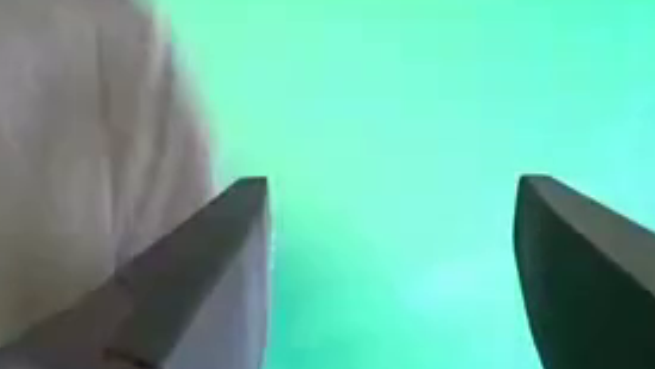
(1) What's the distance from my viewpoint to the spot at (358, 239)? Use meters.
Solution: 0.176
(2) How far would I have to move to get from the spot at (582, 122) to the spot at (213, 355) in a straight line? Use meters.
Solution: 0.143
(3) How far does the camera sit from the spot at (484, 346)? Use meters.
Solution: 0.181
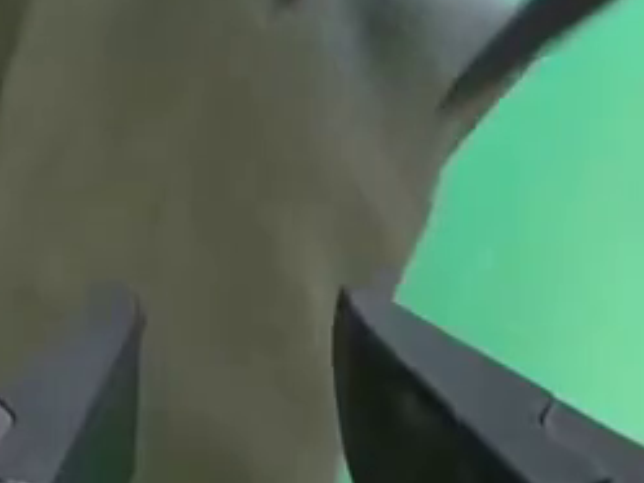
(4) What's the distance from my viewpoint to the spot at (609, 313)? Use meters.
Solution: 0.353
(5) How far would I have to move to get from the spot at (221, 112) to the spot at (609, 313) in a straight line? Use meters.
Solution: 0.207
(6) How far does the camera sit from the spot at (342, 388)? Use meters.
Solution: 0.101
